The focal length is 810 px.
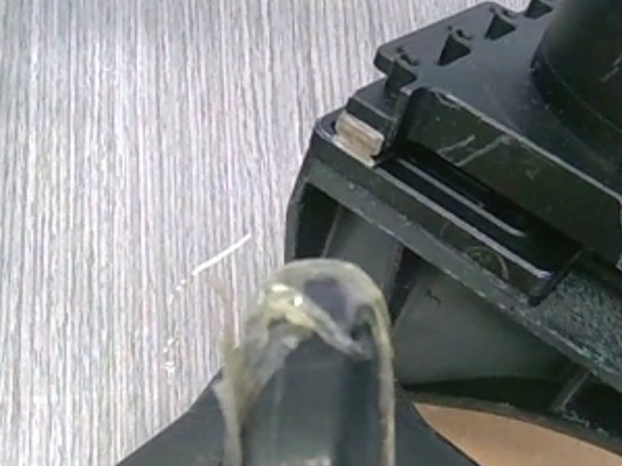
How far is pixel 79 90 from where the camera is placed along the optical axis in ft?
0.952

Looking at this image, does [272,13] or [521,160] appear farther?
[272,13]

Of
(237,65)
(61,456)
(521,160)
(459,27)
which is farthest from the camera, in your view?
(237,65)

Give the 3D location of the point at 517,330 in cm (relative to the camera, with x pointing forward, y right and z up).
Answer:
(15.0, 3.9, -1.8)

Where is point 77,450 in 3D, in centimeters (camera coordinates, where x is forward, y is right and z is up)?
(24.4, -7.1, -6.6)

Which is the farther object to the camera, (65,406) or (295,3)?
(295,3)

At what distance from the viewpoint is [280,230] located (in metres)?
0.281

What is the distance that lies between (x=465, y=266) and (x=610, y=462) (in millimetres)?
103

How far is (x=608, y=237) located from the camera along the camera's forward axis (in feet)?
0.403

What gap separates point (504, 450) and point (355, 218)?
3.23 inches

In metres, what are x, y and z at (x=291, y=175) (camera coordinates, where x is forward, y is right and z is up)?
(0.290, -0.007, 0.020)

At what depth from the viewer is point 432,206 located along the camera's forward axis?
0.440 feet

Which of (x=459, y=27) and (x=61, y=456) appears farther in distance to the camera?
(x=61, y=456)

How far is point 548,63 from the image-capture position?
0.137m

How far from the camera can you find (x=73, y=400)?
250mm

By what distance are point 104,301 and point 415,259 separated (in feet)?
0.453

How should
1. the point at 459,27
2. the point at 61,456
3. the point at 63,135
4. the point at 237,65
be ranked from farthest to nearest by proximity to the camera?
the point at 237,65 → the point at 63,135 → the point at 61,456 → the point at 459,27

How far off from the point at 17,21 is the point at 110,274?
103 millimetres

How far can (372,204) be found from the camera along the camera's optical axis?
14.1 cm

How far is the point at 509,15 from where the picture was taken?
0.164m

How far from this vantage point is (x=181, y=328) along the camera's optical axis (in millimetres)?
263

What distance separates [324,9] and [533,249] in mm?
209
